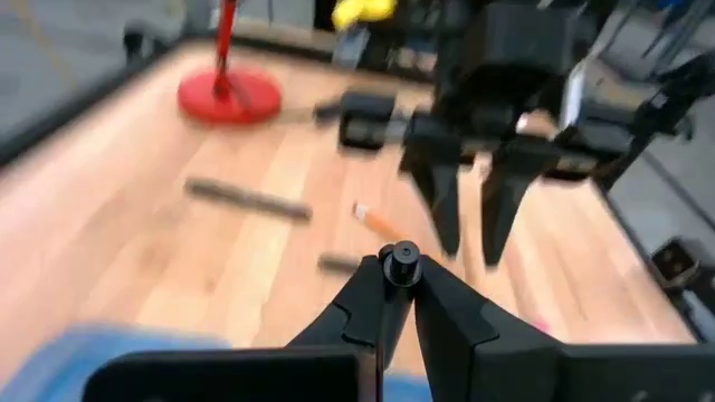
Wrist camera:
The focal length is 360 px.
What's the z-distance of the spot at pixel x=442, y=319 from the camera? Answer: roughly 73 millimeters
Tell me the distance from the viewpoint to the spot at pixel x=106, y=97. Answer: roughly 507 millimeters
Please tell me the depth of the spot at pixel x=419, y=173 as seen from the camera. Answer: roughly 240 millimeters
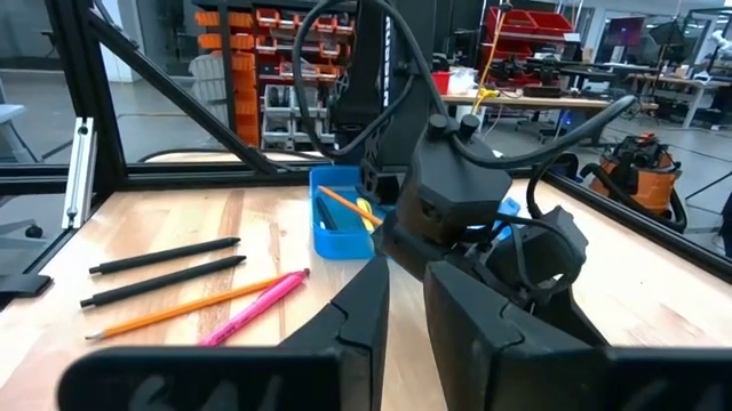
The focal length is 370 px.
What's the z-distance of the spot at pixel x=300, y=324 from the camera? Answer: roughly 316 millimeters
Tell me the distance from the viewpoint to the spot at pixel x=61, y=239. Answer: roughly 410 millimeters
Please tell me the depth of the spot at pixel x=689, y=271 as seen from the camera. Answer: roughly 430 millimeters
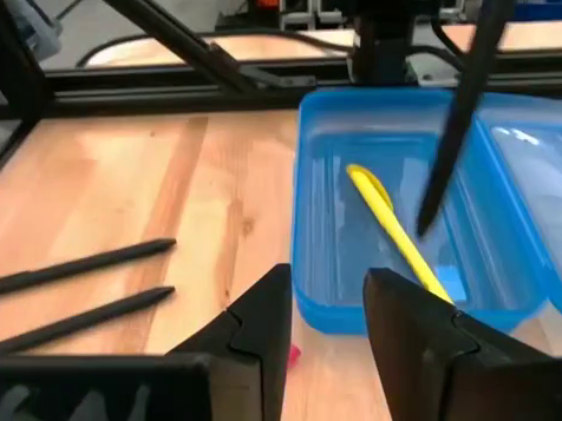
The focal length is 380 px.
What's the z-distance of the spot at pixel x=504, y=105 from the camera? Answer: roughly 331 millimeters
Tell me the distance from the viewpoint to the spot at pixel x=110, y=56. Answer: roughly 477 millimeters
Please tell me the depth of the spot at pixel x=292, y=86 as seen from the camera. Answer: roughly 370 millimeters
